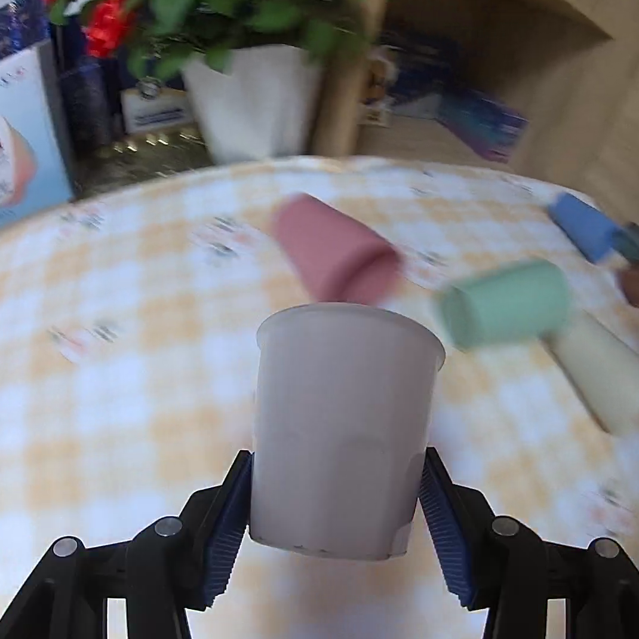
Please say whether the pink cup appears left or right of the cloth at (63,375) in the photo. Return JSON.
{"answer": "right"}
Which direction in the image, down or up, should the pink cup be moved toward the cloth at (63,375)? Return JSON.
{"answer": "down"}
